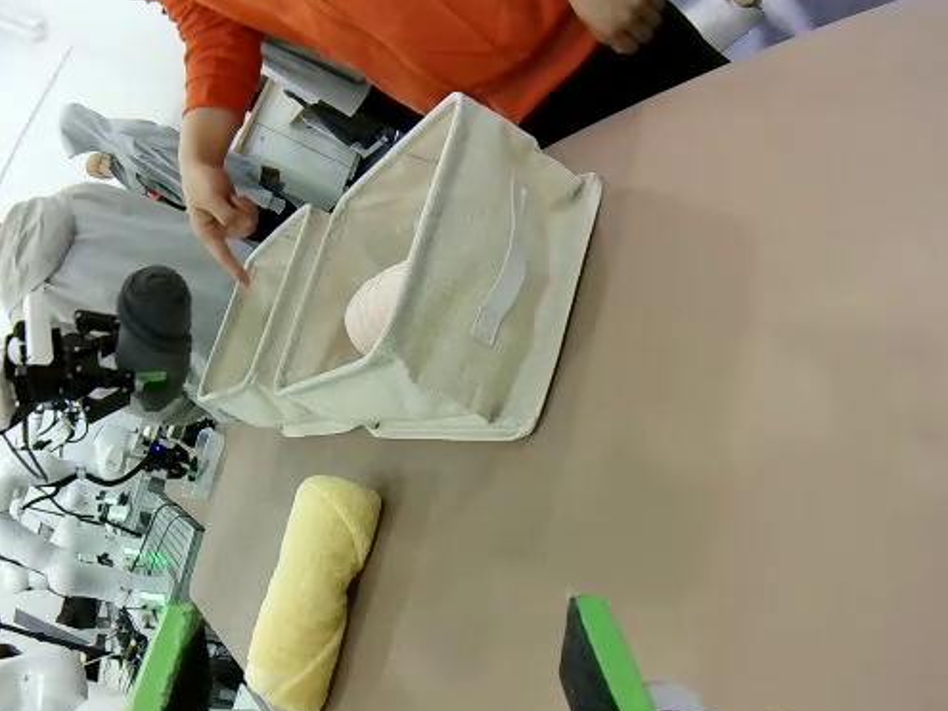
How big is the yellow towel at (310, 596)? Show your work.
Real size ≈ 21.4 cm
Endpoints: (278, 707), (345, 479)
Apparent size = √((345 - 278)² + (707 - 479)²) = 238 px
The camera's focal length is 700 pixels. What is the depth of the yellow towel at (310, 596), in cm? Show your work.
Depth = focal length × real size / apparent size = 700 × 21.4 / 238 = 62.9 cm
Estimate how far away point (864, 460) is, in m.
0.256
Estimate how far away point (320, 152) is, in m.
3.956
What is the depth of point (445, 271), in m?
0.428
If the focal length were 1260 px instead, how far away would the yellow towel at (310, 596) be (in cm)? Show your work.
Depth = focal length × real size / apparent size = 1260 × 21.4 / 238 = 113.3 cm
